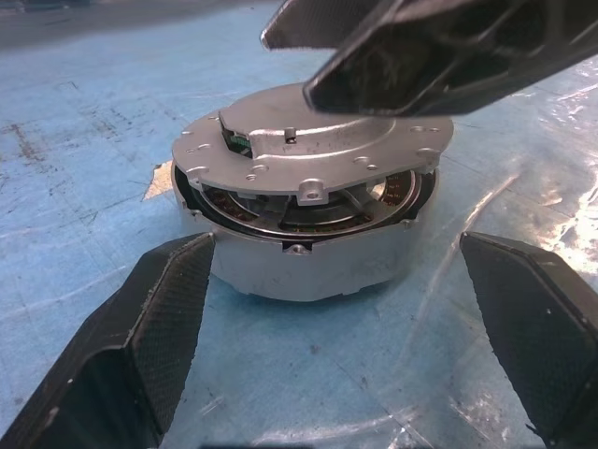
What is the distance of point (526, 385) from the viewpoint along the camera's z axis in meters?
0.07

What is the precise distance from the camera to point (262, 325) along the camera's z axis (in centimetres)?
12.0

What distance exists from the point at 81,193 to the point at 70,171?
23mm

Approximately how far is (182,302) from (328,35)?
9.8cm

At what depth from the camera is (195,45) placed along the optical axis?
349 mm

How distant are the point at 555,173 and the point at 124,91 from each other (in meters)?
0.28

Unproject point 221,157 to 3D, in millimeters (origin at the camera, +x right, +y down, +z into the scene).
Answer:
(-23, -20, 111)

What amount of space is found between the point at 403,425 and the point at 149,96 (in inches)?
9.81

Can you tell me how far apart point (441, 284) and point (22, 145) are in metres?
0.23

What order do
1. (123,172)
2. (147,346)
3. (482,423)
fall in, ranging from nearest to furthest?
(147,346)
(482,423)
(123,172)

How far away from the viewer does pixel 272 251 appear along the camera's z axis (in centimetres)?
10.3

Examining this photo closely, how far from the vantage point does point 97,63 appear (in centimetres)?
30.4

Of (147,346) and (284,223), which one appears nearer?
(147,346)

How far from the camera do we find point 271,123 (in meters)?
0.11

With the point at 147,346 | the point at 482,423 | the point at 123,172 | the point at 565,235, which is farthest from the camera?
the point at 123,172

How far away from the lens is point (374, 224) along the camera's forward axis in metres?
0.10

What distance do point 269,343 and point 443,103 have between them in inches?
3.30

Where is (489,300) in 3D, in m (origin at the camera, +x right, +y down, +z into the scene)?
(0.046, 0.018, 0.089)

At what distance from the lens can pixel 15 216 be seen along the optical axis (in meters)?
0.16

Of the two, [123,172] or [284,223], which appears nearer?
[284,223]

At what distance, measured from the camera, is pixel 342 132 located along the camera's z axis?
10.2cm

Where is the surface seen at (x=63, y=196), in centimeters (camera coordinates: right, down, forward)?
(-11.0, -1.3, 17.0)

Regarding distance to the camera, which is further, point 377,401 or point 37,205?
point 37,205
